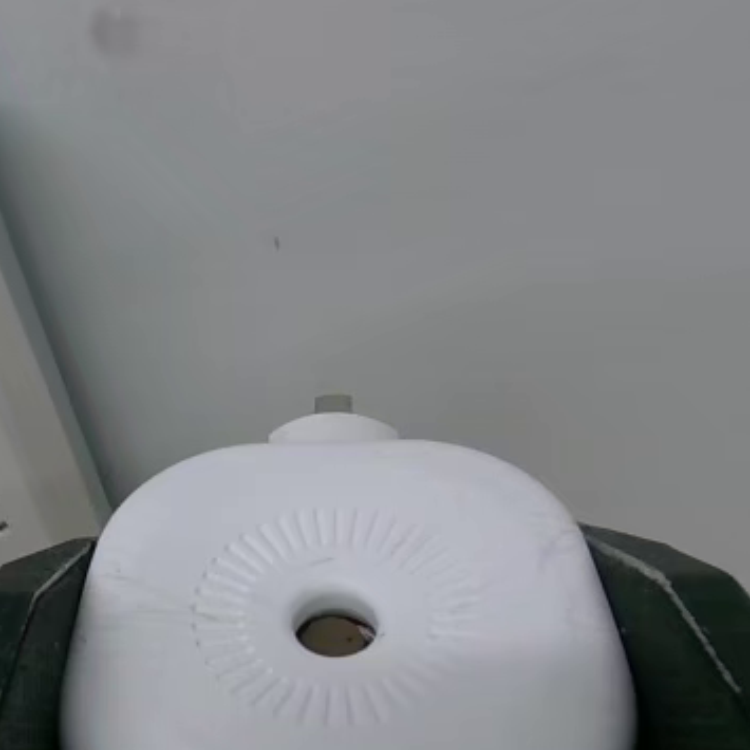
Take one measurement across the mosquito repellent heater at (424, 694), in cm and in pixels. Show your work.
Real size ≈ 5.2 cm
Endpoints: (64, 698), (630, 693)
Size in the image = √((630 - 64)² + (698 - 693)²) = 566 px
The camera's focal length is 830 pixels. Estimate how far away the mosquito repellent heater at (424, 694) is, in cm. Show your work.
Depth = focal length × real size / size in the image = 830 × 5.2 / 566 = 7.6 cm
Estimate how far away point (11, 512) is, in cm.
21.8
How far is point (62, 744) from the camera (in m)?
0.08
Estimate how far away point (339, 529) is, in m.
0.09
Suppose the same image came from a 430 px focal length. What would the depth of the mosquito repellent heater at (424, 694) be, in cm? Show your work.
Depth = focal length × real size / size in the image = 430 × 5.2 / 566 = 4.0 cm
